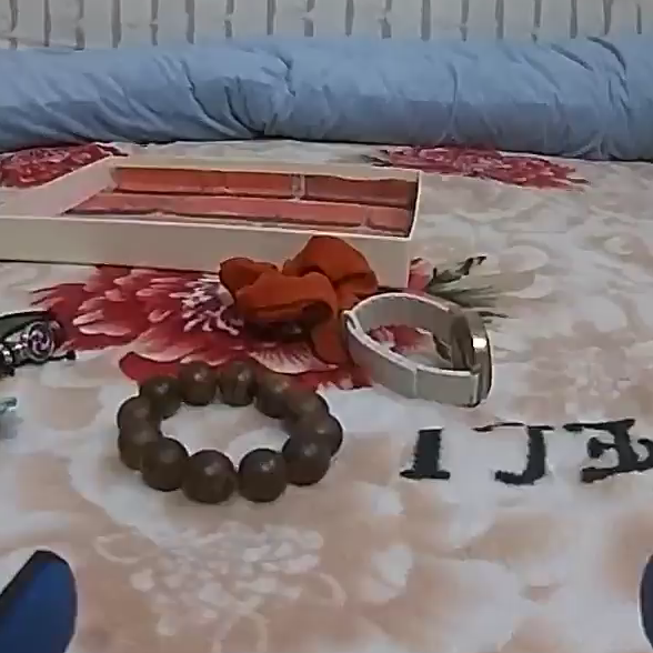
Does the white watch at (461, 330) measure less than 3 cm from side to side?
no
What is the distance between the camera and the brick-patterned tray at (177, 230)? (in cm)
44.6 cm
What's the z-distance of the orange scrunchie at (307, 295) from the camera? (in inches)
13.7 in
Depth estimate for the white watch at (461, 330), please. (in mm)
337 mm
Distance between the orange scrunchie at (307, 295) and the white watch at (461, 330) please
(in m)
0.080 m
